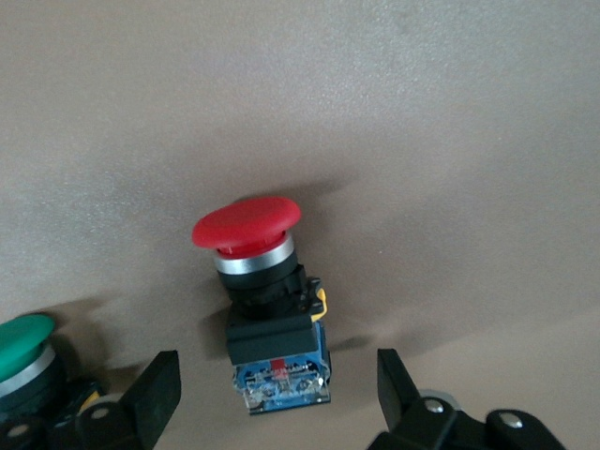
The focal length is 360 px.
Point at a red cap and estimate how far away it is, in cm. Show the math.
Location: (248, 227)
Edge pixels: (193, 242), (300, 215)
Span in pixels = √((300 − 193)² + (242 − 215)²) = 110 px
Actual span ≈ 4.0 cm
Distance from the camera = focal length × actual span ÷ span in pixels = 360 × 4.0 ÷ 110 = 13.1 cm
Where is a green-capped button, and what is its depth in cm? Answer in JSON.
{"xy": [23, 333], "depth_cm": 14.5}
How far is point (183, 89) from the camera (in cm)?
13.4
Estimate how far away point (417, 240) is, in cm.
15.1
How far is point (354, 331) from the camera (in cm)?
16.3
